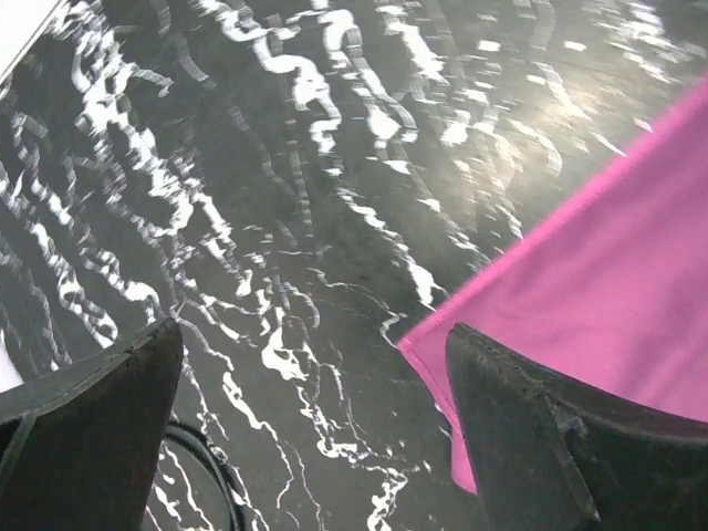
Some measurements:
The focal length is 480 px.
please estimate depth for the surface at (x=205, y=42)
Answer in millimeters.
354 millimeters.

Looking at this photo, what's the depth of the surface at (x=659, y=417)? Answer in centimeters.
8.1 centimeters.

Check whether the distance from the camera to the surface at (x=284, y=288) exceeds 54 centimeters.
No.

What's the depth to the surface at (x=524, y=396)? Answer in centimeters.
9.3 centimeters.

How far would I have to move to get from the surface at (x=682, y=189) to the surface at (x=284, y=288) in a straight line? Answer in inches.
10.2 inches.

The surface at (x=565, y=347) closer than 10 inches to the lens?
No.

